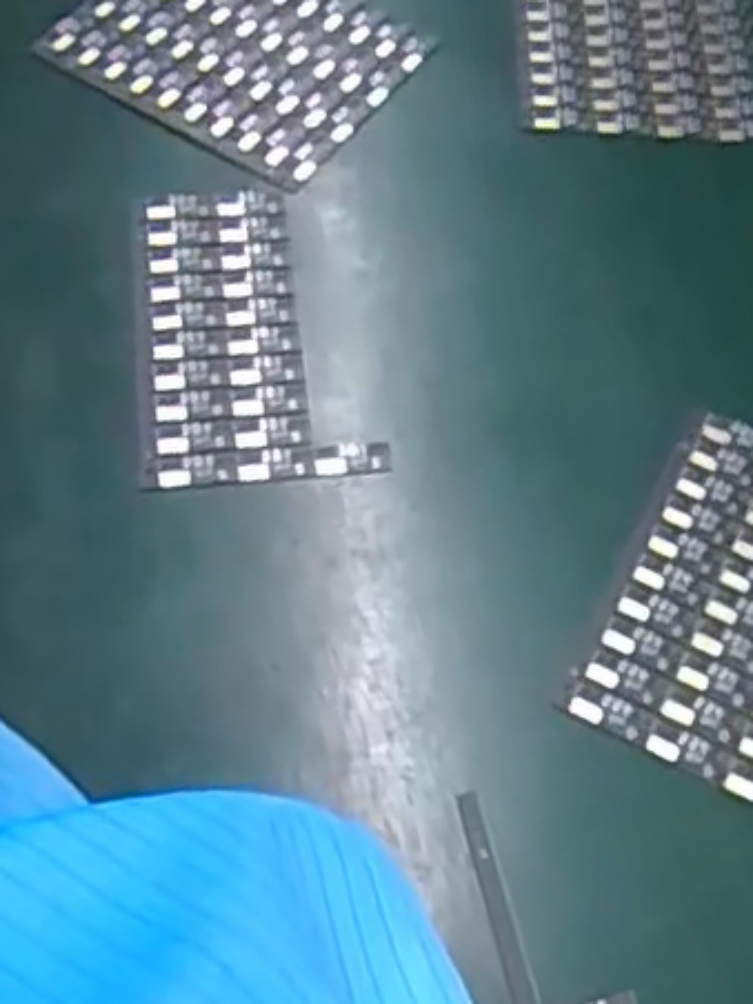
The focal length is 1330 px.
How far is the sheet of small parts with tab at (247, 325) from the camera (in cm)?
36.4
